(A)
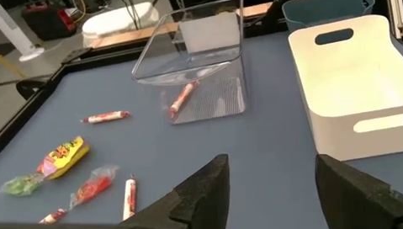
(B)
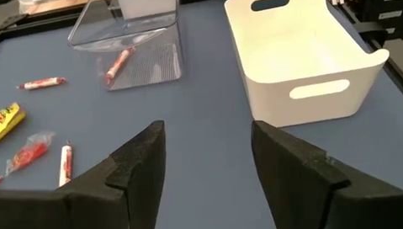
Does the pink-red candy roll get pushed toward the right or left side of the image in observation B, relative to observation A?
Left.

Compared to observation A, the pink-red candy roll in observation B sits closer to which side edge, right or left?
Left.

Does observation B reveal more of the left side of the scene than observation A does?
No.

